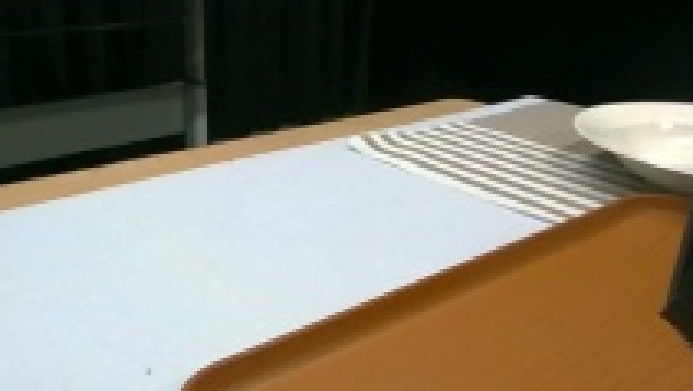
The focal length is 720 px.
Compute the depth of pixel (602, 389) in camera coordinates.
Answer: 29.8 centimetres
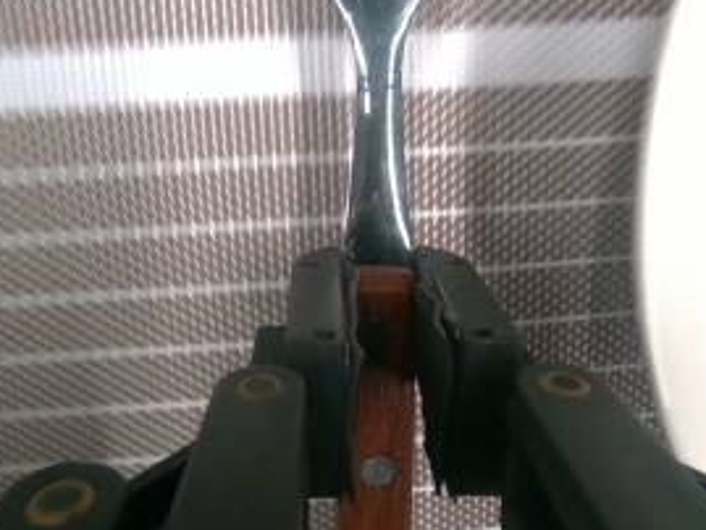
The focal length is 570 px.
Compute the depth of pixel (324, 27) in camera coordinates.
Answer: 10.5 centimetres
